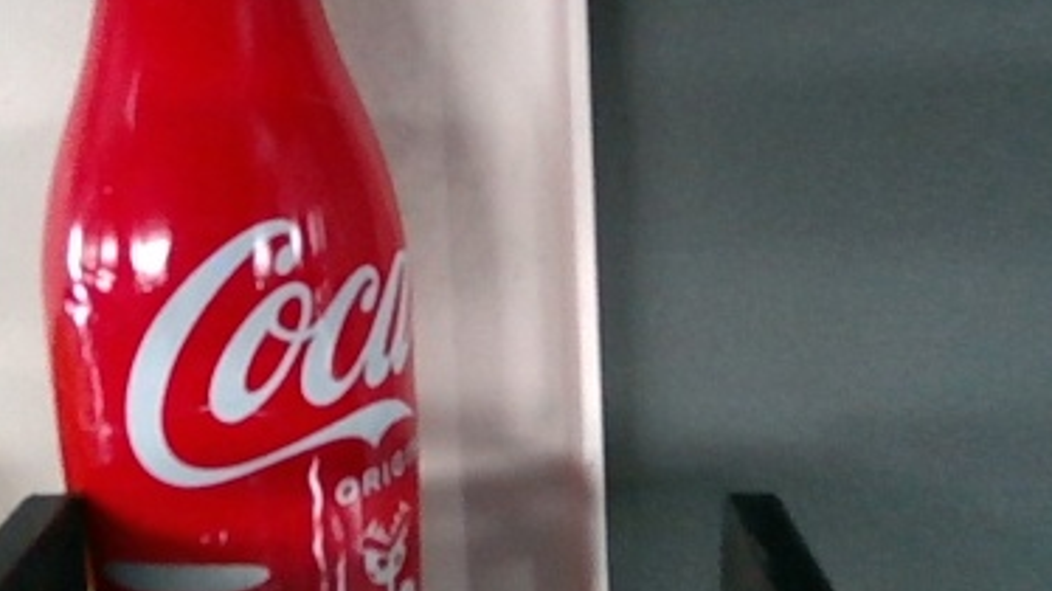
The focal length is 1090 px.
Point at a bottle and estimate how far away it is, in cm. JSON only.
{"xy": [226, 274], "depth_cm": 13.0}
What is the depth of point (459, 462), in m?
0.187
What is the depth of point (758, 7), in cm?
17.8
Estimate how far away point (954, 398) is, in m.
0.183
